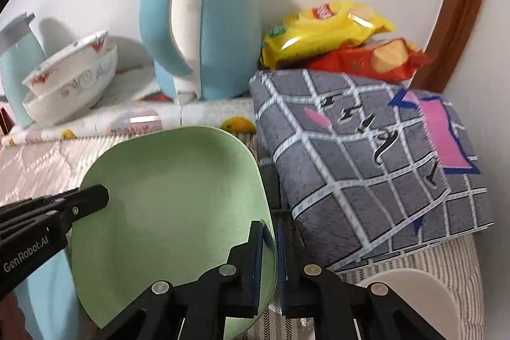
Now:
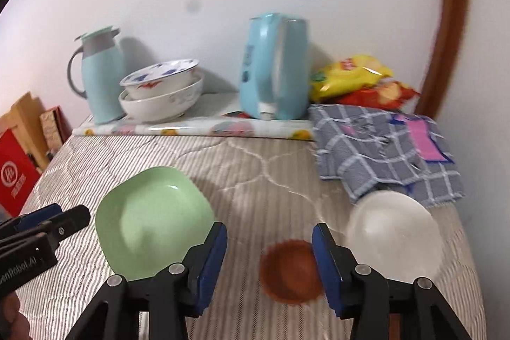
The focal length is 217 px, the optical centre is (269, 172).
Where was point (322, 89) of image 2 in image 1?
[280, 48]
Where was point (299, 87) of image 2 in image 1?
[236, 45]
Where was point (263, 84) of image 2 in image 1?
[160, 46]
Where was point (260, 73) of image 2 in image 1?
[148, 30]
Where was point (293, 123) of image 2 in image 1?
[223, 105]
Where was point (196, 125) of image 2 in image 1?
[93, 122]
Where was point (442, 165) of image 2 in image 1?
[466, 178]
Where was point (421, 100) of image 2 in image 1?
[423, 70]
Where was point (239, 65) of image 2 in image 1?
hidden
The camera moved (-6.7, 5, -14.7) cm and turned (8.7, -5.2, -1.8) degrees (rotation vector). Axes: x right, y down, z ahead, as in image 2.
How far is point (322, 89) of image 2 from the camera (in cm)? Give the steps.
In image 1: (280, 48)
Lens distortion: too large to triangulate
Depth by eye ≈ 40.8 cm
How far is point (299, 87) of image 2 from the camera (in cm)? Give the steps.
In image 1: (236, 45)
Lens distortion: too large to triangulate
Depth by eye ≈ 37.6 cm
